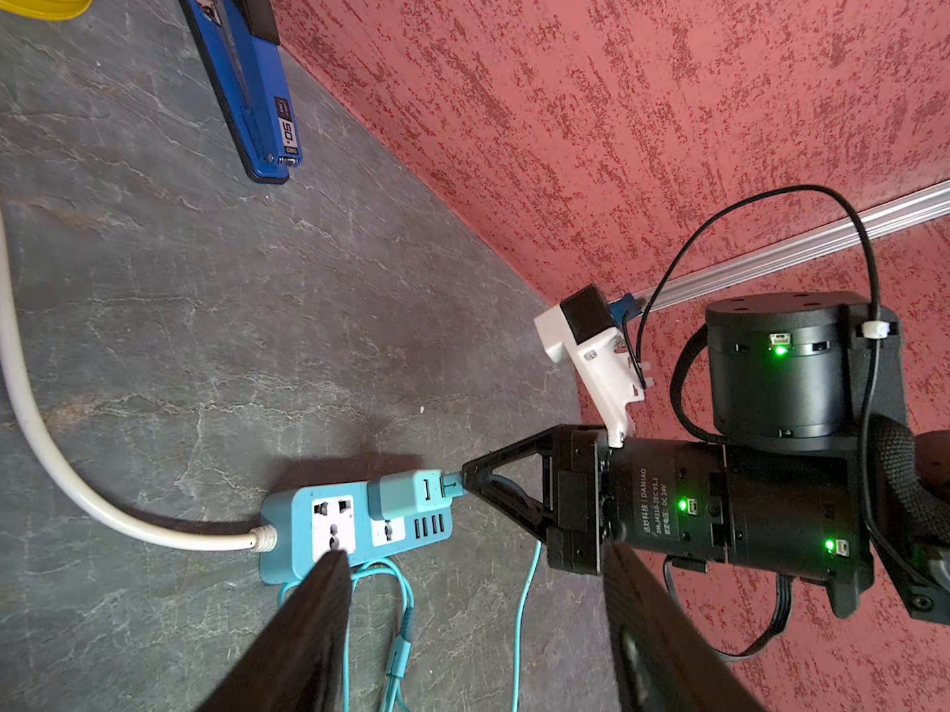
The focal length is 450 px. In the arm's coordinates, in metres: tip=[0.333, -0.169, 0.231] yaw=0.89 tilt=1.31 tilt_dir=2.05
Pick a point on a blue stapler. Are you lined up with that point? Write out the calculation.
Blue stapler: pixel (228, 11)
Going straight down, the gripper lands at: (56, 614)
Gap right in the picture ≈ -0.070 m (as if seen from straight overhead; perspective puts the point's pixel right of the landing spot)
Gap up in the picture ≈ 0.350 m
Picture right, in the arm's axes = (cos(yaw), sin(yaw)) = (cos(0.89), sin(0.89)) = (0.629, 0.777)
Picture up, in the arm's axes = (-sin(yaw), cos(yaw)) = (-0.777, 0.629)
Move = gap right · picture right + gap up · picture up = -0.070 · (0.629, 0.777) + 0.350 · (-0.777, 0.629) = (-0.316, 0.166) m
Target = tip + move = (0.333, -0.169) + (-0.316, 0.166) = (0.017, -0.003) m
Distance to move = √((-0.316)² + 0.166²) = 0.357 m
Lined up (within 0.02 m)? 0.357 ≥ 0.02, so no
